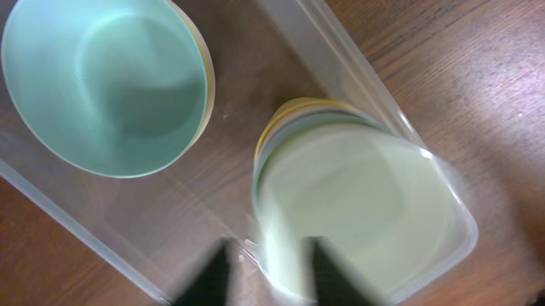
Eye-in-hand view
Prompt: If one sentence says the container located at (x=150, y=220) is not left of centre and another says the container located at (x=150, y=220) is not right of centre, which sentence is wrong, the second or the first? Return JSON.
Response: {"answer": "the first"}

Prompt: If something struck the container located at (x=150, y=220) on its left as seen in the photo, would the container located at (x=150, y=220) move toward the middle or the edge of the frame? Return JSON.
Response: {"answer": "the middle"}

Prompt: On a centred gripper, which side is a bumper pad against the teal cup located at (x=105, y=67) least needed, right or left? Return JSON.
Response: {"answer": "right"}

